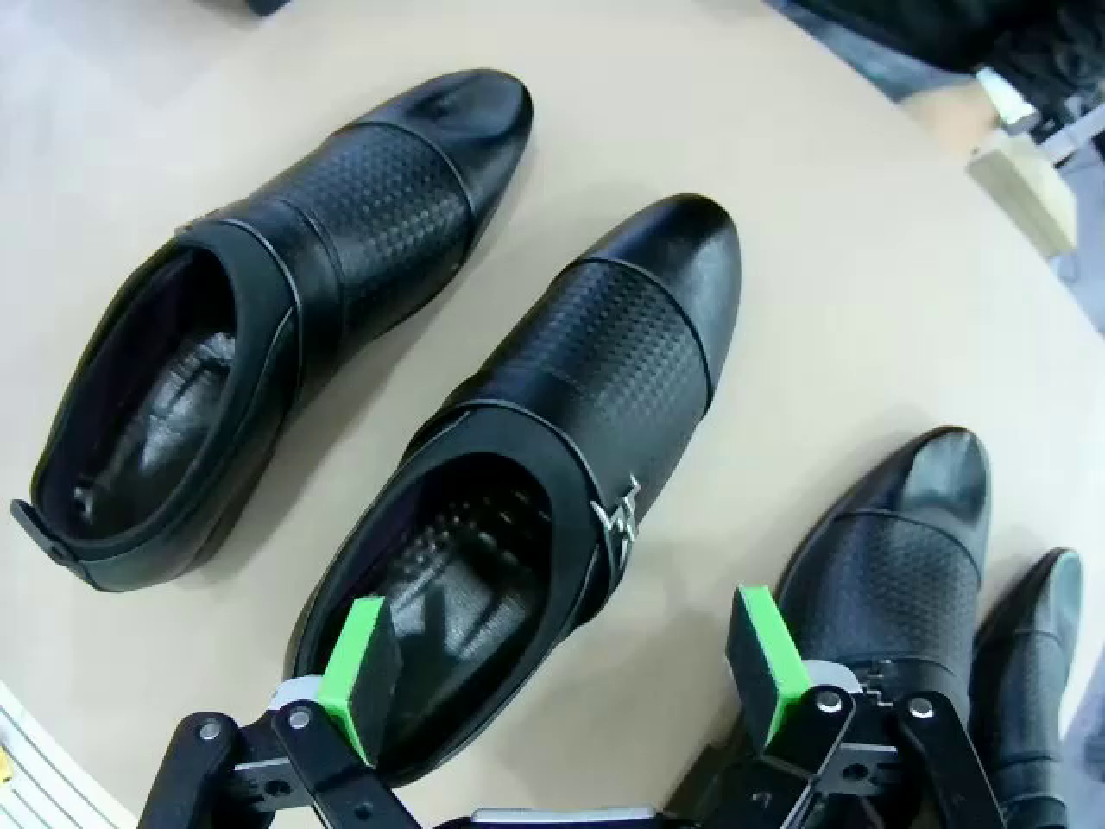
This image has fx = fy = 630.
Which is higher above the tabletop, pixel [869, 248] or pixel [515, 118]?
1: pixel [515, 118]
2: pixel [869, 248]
1
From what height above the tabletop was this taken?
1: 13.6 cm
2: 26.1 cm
2
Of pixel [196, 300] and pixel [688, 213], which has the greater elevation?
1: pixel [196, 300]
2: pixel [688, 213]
1
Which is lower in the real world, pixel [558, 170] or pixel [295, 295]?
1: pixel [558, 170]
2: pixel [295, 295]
1
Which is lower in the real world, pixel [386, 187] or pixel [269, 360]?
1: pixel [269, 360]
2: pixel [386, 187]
2
